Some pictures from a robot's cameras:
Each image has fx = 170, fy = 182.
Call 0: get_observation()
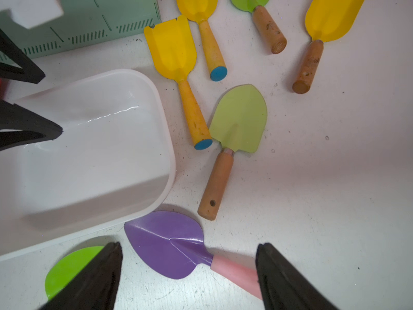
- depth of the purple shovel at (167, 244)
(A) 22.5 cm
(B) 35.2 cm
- A
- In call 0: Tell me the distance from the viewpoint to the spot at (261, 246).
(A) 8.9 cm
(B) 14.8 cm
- A
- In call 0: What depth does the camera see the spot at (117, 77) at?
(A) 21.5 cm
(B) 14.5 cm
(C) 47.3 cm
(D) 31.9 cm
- A
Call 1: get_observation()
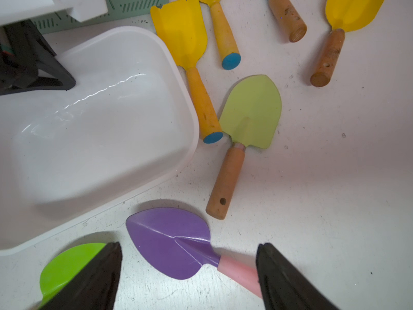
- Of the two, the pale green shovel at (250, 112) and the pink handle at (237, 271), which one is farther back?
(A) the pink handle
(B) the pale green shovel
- B
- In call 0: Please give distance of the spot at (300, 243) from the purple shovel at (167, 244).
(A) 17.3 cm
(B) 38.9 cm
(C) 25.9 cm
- A
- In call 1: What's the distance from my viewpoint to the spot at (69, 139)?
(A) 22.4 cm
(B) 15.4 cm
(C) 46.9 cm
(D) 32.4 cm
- A
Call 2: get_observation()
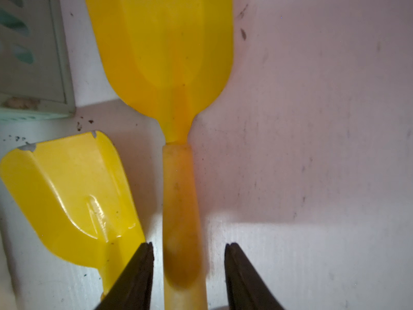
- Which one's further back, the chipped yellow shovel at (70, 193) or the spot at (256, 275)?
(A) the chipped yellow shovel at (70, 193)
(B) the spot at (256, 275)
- A
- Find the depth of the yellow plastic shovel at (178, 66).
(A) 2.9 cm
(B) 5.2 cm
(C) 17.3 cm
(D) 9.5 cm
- D
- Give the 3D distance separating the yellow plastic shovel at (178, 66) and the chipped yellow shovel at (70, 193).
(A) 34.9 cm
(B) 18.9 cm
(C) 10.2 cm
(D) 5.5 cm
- C
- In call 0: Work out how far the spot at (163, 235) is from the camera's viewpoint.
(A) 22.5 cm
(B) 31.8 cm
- A
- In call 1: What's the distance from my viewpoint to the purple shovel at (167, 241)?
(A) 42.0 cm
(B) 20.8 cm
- B
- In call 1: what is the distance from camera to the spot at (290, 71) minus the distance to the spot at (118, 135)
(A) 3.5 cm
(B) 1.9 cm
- A
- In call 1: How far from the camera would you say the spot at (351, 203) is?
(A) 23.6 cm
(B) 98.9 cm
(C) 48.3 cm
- A
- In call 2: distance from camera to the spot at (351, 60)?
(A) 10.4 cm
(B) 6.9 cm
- A
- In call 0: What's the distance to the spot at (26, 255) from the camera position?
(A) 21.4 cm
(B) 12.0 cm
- A
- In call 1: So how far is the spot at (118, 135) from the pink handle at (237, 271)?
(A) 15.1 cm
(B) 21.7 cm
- B
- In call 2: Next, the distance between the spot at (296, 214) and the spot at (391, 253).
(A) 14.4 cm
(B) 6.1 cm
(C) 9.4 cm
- B
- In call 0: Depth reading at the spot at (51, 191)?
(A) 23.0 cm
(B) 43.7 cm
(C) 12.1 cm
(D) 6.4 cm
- A
